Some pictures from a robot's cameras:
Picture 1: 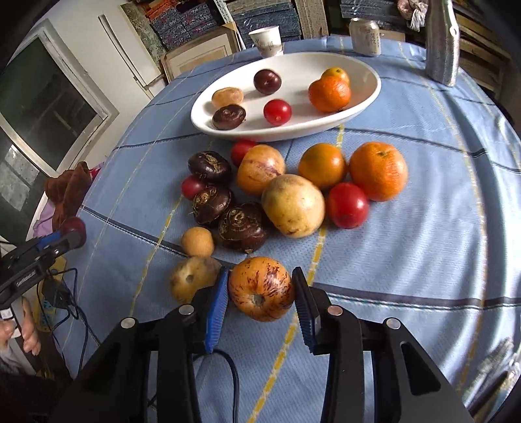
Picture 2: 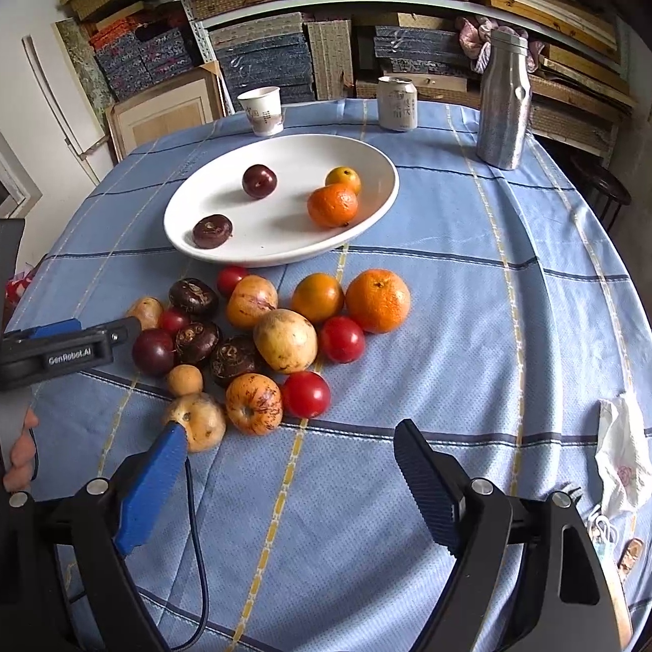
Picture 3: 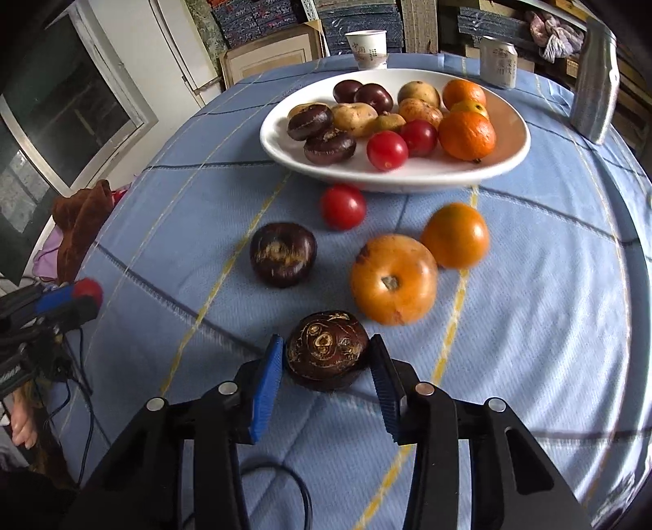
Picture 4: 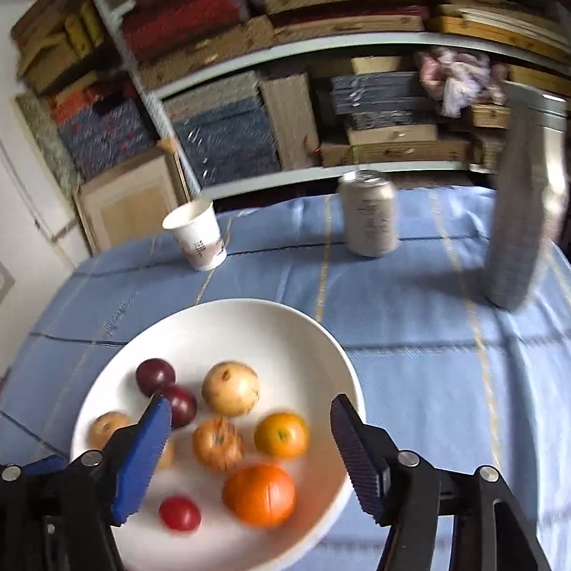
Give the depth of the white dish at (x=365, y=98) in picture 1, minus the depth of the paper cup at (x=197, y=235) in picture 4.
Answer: -207 millimetres
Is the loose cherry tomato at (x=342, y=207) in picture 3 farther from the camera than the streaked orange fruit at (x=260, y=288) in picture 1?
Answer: Yes
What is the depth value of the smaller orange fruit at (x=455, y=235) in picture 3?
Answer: 113 millimetres
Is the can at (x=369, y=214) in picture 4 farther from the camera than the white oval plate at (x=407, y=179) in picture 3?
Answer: Yes
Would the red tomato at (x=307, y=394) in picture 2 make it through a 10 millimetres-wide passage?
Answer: No
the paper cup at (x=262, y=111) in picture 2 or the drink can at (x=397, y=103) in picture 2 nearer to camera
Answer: The drink can
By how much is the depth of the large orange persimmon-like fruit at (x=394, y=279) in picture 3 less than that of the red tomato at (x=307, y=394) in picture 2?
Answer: 80 millimetres
